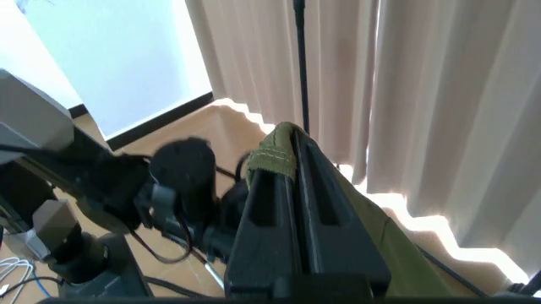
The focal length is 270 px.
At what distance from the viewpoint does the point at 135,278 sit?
1.709 feet

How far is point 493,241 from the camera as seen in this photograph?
88.0 cm

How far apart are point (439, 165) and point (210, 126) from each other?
1.394 m

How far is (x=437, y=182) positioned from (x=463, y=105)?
30.7 centimetres

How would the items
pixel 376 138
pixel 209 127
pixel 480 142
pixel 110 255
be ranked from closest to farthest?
pixel 110 255
pixel 480 142
pixel 376 138
pixel 209 127

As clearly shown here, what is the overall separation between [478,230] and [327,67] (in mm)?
755

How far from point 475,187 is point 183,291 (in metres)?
1.046

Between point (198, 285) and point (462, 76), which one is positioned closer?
point (462, 76)

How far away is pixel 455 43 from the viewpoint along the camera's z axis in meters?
0.681

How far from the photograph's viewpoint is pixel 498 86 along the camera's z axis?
678 mm

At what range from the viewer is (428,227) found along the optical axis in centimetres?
106.8

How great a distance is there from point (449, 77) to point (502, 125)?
17.7 centimetres

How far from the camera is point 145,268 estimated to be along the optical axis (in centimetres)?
111.0

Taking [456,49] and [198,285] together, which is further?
[198,285]

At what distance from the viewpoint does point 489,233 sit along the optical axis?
876 millimetres

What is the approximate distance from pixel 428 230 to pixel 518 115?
578mm

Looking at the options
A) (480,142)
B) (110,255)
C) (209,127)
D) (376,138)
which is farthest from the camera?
(209,127)

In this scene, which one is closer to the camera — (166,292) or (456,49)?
(456,49)

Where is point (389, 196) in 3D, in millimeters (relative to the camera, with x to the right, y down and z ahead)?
(516, 185, 1173)

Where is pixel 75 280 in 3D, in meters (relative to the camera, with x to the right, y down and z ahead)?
(-0.372, 0.245, 0.520)

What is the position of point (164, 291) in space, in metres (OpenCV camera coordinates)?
(-0.388, 0.514, 1.008)

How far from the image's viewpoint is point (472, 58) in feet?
2.251

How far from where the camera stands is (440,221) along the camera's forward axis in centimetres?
107.1
